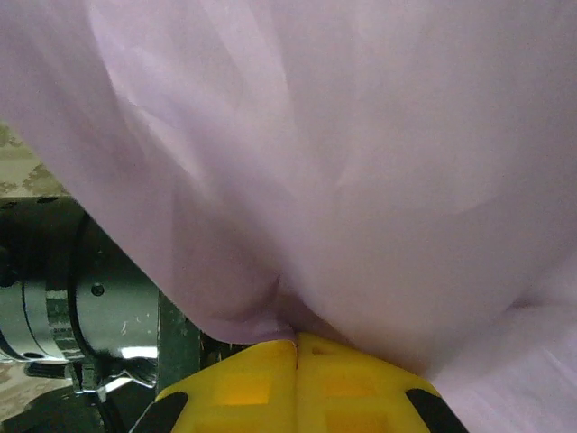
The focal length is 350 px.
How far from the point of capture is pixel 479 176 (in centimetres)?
7.2

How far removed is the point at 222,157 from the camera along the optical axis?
0.079 m

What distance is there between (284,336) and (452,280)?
4.3 centimetres

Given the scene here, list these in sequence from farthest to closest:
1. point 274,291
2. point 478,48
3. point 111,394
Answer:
1. point 111,394
2. point 274,291
3. point 478,48

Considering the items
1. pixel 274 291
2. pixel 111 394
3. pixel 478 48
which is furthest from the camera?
pixel 111 394

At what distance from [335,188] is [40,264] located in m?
0.089

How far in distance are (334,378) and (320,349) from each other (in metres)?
0.010

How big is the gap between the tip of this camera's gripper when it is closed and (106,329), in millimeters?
56

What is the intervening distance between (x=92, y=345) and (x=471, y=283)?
0.107 metres

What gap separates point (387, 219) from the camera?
8.0 cm

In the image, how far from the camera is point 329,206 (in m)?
0.079

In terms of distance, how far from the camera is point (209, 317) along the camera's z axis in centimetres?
8.2

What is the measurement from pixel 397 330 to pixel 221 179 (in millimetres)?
56

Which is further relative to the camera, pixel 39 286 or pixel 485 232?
pixel 39 286

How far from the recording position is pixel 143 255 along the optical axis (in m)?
0.078

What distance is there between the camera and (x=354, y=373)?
0.233 feet

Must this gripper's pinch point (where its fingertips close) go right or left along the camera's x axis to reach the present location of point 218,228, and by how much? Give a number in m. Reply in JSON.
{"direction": "left", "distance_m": 0.019}

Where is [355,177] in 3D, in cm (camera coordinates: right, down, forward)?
(1.4, -0.8, 7.6)

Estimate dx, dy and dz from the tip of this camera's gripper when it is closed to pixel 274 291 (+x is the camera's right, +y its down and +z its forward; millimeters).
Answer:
(-6, -16, 0)

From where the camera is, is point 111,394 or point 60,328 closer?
point 60,328

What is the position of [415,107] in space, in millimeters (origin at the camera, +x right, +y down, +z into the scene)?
(25, -22, 70)

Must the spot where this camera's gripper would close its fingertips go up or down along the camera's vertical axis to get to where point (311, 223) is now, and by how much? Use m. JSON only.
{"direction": "up", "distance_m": 0.034}

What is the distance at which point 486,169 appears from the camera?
72 millimetres

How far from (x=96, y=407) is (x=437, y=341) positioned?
1.105 ft

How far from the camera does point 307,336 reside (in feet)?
0.283

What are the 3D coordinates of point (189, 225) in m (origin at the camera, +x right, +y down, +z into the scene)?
(-0.024, 0.002, 0.082)
